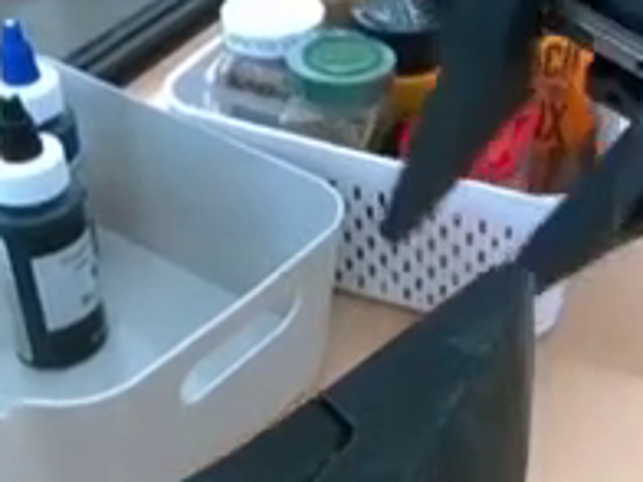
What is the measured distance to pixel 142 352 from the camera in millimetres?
477

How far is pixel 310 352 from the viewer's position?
1.477ft

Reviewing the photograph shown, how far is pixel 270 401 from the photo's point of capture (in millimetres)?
442

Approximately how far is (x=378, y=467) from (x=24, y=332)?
408 mm

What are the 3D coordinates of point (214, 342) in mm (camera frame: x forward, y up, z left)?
(393, -34, 34)

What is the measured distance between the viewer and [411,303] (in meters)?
0.48

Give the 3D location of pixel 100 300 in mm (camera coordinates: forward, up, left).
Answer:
(467, -22, 84)

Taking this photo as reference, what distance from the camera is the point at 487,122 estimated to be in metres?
0.28

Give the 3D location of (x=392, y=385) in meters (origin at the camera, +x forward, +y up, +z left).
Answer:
(0.080, -0.010, -0.005)

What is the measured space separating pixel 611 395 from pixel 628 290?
68 mm

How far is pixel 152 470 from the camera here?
0.41 metres

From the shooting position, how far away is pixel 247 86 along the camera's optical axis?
1.575 feet

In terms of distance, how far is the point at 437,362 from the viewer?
83mm

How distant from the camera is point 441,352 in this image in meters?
0.09
